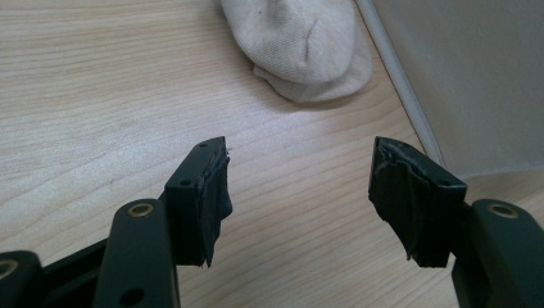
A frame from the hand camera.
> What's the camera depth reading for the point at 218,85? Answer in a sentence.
It's about 15.2 cm away.
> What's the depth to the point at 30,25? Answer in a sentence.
The point at 30,25 sits about 13.5 cm away.
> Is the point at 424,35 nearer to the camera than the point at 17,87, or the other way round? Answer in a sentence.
The point at 17,87 is closer to the camera.
